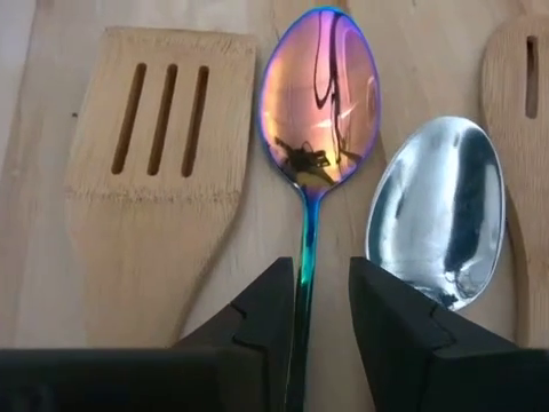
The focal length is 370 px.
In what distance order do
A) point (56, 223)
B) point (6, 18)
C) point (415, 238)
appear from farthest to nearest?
point (6, 18), point (56, 223), point (415, 238)

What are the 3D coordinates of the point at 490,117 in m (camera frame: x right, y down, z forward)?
(0.081, -0.033, 0.134)

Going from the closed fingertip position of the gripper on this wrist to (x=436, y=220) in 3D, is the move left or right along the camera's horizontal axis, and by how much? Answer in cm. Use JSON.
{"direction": "right", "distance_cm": 3.1}

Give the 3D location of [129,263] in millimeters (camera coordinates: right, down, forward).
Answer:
(-44, 18, 115)

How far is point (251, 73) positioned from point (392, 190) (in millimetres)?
68

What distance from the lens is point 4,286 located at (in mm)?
120

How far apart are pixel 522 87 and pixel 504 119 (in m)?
0.017

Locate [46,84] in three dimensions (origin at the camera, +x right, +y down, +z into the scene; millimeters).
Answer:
(-90, -48, 150)

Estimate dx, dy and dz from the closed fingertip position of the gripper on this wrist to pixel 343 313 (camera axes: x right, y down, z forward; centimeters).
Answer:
(0.6, 1.4, 0.5)

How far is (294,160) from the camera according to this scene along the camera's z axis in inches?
4.83

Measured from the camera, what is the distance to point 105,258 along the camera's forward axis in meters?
0.116

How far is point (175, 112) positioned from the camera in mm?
131

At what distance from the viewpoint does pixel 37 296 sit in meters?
0.119

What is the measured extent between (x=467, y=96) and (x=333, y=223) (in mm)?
78

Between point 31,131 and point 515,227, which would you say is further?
point 31,131

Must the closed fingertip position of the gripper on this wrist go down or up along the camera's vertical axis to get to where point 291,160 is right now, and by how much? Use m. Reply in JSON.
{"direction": "up", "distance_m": 0.034}

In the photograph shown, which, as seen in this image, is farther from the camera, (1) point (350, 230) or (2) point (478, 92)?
(2) point (478, 92)

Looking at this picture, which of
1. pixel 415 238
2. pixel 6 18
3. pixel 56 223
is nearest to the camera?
pixel 415 238

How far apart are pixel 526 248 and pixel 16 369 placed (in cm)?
12.9

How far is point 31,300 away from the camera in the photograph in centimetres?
11.8

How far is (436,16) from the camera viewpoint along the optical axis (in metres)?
0.160

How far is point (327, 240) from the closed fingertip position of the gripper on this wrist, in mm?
16

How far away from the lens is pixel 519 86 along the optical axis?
0.136 meters

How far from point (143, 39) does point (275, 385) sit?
13.4 cm

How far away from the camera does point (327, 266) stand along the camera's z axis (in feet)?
0.392

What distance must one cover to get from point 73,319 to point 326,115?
0.335ft
